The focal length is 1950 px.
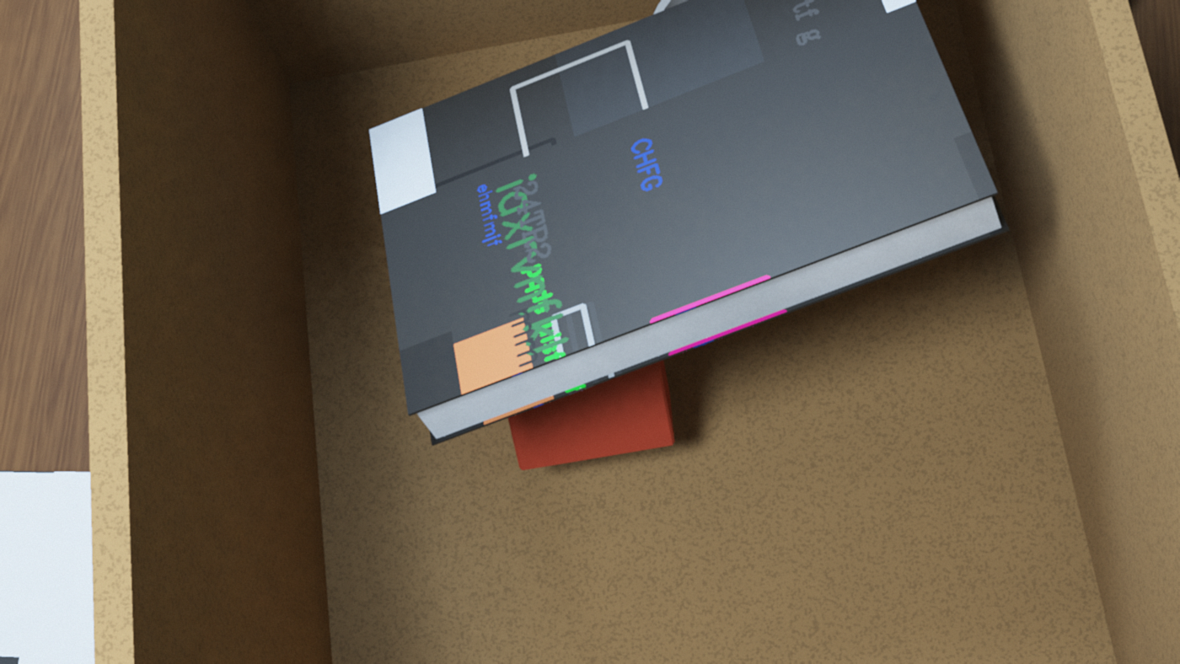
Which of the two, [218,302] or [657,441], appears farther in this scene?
[657,441]

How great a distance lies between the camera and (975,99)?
2.558ft

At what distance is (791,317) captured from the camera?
753 mm

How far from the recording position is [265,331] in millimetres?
708

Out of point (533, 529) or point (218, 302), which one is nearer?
point (218, 302)

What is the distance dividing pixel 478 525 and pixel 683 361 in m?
0.101

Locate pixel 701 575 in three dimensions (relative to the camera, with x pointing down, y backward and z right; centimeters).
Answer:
(8.9, -71.7, 4.1)

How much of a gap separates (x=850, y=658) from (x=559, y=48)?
0.283m

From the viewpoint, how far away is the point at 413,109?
81.3cm

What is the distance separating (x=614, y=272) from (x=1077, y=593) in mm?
209

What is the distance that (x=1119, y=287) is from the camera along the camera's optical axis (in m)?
0.567

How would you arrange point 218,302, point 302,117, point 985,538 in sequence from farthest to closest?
point 302,117, point 985,538, point 218,302

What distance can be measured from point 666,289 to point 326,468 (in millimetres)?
193

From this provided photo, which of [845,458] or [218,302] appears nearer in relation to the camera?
[218,302]

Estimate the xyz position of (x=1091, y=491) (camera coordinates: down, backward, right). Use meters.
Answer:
(0.055, -0.674, 0.173)

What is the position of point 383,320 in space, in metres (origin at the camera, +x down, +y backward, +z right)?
(-0.005, -0.776, -0.082)

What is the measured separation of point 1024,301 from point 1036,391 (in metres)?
0.037

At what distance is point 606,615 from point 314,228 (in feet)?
0.671

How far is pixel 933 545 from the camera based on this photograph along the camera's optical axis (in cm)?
71.0

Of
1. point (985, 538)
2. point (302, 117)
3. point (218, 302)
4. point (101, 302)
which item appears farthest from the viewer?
point (302, 117)

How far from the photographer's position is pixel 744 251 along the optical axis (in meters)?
0.621

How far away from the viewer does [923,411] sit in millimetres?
731

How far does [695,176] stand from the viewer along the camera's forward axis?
0.648m
